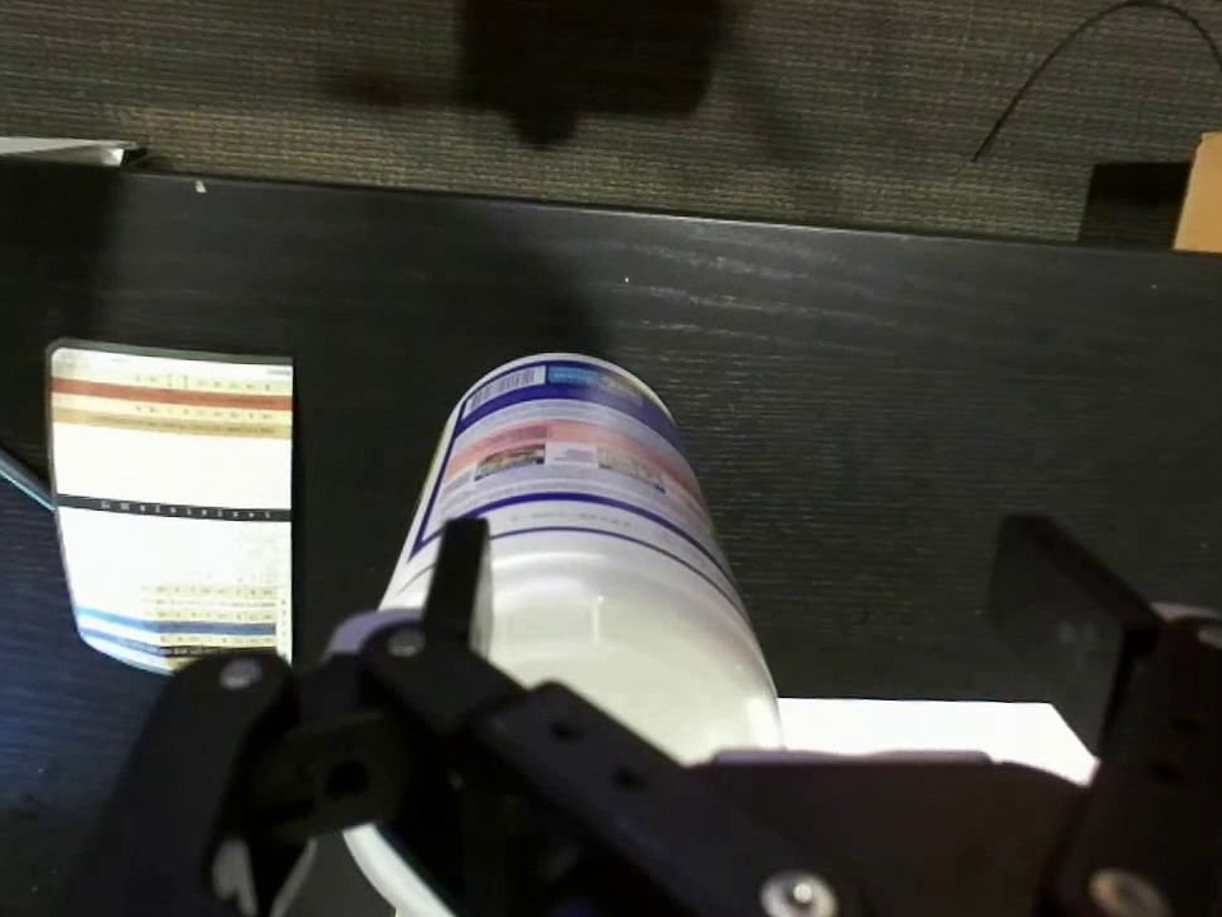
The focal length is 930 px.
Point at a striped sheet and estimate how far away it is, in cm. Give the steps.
Location: (173, 549)
Opposite edges: (56, 508), (292, 508)
Size in pixels = 292 − 56 = 236 px
Physical size ≈ 10.1 cm
Depth = focal length × physical size / size in pixels = 930 × 10.1 / 236 = 39.8 cm
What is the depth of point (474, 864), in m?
0.098
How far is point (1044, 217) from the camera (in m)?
1.139
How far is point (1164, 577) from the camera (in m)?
0.431
